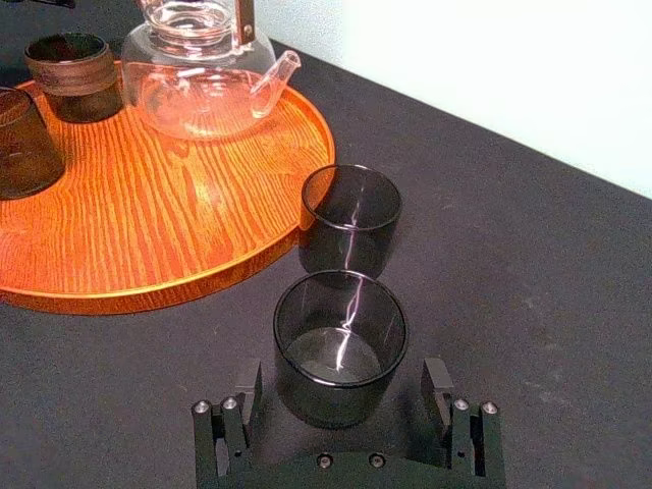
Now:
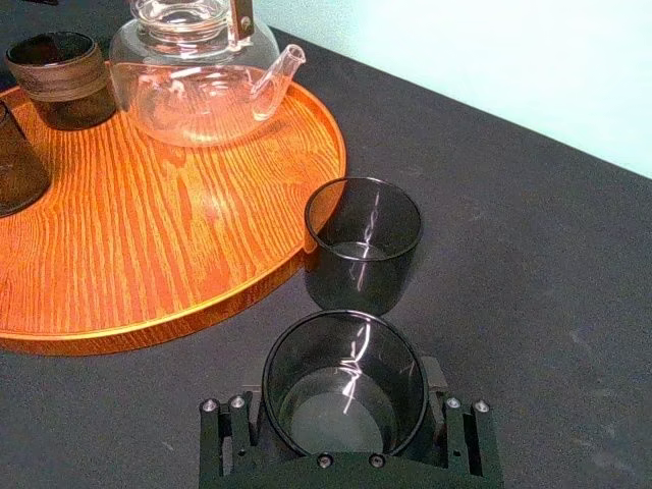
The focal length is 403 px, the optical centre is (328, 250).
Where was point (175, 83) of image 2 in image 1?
[182, 81]
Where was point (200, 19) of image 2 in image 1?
[205, 26]
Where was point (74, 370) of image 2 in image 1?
[97, 326]
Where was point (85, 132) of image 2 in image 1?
[94, 125]
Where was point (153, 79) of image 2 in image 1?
[162, 78]
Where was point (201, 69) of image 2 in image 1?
[204, 71]
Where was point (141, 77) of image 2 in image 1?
[150, 75]
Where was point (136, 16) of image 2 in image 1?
[147, 21]
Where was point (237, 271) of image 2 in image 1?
[239, 246]
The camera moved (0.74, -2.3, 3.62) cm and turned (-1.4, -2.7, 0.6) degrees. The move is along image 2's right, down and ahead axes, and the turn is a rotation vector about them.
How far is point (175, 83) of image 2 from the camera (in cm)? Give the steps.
Same point in image 1: (182, 81)
Lens distortion: small
Without the rotation = (182, 81) rotated by (1.4, 2.7, -0.6) degrees = (200, 74)
Parallax in x = 200 − 175 = 25 px
Pixels from centre = 200 − 328 = -128 px
Depth = (focal length × move right − pixels from centre × move ahead) / parallax = (403 × 0.74 − (-128) × 3.62) / 25 = (298.22 − (-463.36)) / 25 = 761.58 / 25 = 30.5 cm
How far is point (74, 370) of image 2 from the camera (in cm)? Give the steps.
Same point in image 1: (97, 326)
Lens distortion: small
Without the rotation = (97, 326) rotated by (1.4, 2.7, -0.6) degrees = (123, 316)
Parallax in y = 316 − 370 = -54 px
Pixels from centre = 316 − 250 = 66 px
Depth = (focal length × move down − pixels from centre × move ahead) / parallax = (403 × (-2.3) − 66 × 3.62) / (-54) = (-926.9 − 238.92) / (-54) = -1165.82 / (-54) = 21.6 cm
